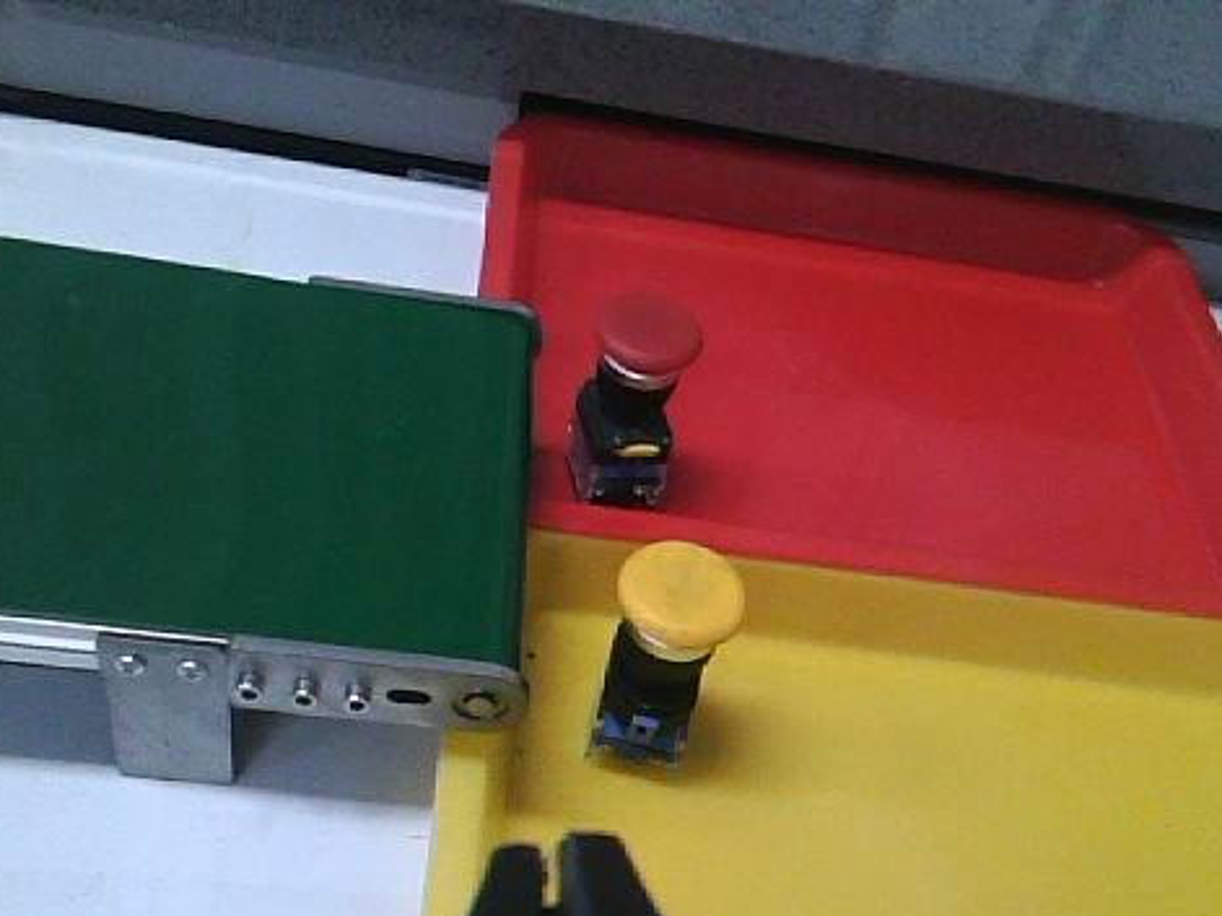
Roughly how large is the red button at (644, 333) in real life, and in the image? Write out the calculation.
Physical span ≈ 3.5 cm
Endpoints: (598, 333), (701, 333)
Span in pixels = 701 - 598 = 103 px
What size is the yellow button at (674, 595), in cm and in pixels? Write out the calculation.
Physical span ≈ 3.6 cm
Endpoints: (618, 595), (743, 595)
Span in pixels = 743 - 618 = 125 px
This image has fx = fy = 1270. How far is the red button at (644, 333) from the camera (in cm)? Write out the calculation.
Distance from the camera = focal length · physical span / span in pixels = 1270 · 3.5 / 103 = 43.2 cm
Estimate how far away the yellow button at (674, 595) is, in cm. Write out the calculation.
Distance from the camera = focal length · physical span / span in pixels = 1270 · 3.6 / 125 = 36.6 cm
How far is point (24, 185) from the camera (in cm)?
54.9
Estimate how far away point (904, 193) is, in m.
0.59
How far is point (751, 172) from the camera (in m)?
0.58
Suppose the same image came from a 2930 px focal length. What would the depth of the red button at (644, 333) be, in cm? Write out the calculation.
Distance from the camera = focal length · physical span / span in pixels = 2930 · 3.5 / 103 = 99.6 cm
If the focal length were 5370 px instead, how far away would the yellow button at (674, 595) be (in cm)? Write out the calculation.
Distance from the camera = focal length · physical span / span in pixels = 5370 · 3.6 / 125 = 154.7 cm
